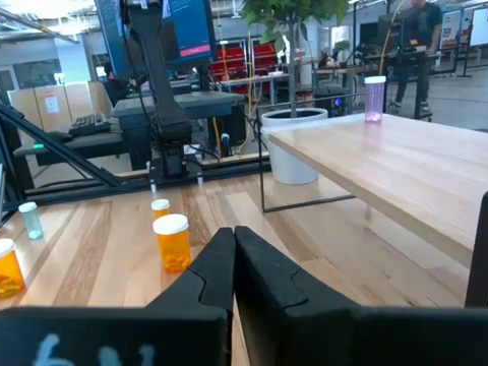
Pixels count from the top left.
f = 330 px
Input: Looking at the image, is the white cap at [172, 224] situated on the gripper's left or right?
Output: Left.
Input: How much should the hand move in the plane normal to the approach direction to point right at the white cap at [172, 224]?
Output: Left 0.049 m, down 0.142 m.
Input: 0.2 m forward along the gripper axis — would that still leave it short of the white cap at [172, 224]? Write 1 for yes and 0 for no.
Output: 1
